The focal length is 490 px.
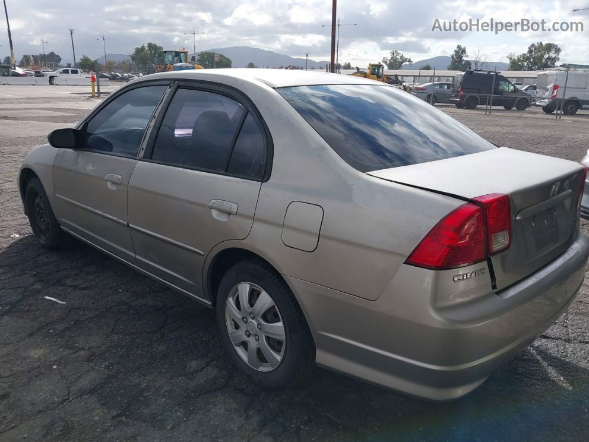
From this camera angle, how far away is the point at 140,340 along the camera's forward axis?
10.1ft

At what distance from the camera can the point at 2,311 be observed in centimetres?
344

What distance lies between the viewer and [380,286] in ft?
6.44

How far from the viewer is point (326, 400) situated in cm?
253

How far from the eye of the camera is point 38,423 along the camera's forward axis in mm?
2357

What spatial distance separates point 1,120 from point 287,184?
15213 millimetres

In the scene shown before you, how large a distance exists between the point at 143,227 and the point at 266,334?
3.90 ft

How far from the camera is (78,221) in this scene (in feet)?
12.8

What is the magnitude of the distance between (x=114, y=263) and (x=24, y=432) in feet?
7.04

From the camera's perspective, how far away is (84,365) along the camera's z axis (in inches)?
111

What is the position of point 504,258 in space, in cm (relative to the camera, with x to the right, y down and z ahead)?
(87, 16, 201)

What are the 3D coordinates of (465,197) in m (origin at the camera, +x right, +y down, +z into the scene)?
(0.67, -0.09, 1.91)

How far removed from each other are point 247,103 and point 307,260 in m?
1.00

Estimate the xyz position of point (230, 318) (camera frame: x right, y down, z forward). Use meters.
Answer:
(-0.36, 0.54, 2.70)

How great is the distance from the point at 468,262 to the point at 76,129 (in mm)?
3231

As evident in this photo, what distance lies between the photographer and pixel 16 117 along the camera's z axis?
15.4m

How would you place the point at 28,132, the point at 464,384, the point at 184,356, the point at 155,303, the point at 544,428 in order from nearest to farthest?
the point at 464,384 < the point at 544,428 < the point at 184,356 < the point at 155,303 < the point at 28,132

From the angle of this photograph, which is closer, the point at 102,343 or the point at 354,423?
the point at 354,423

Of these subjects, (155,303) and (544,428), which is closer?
(544,428)

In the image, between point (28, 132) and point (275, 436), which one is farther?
point (28, 132)

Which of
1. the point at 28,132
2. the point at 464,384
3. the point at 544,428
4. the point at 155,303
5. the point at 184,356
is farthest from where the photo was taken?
the point at 28,132

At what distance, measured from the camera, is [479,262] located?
1.93m

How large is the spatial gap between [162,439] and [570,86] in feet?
92.0
